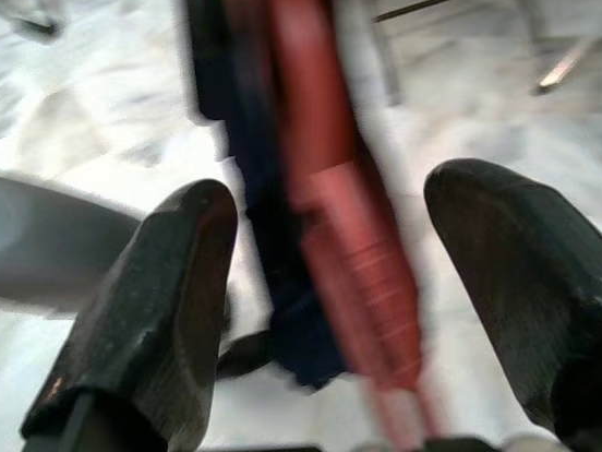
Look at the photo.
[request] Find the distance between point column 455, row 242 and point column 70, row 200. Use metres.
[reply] My estimate is 0.316 m.
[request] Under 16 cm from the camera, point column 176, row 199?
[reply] Yep.
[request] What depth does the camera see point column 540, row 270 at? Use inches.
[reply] Maybe 2.5 in.
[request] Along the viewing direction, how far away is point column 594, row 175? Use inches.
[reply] Estimated at 35.8 in.
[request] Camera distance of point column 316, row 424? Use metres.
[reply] About 0.796 m.
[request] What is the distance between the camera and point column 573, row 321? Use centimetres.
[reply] Point column 573, row 321 sits about 5.8 cm away.
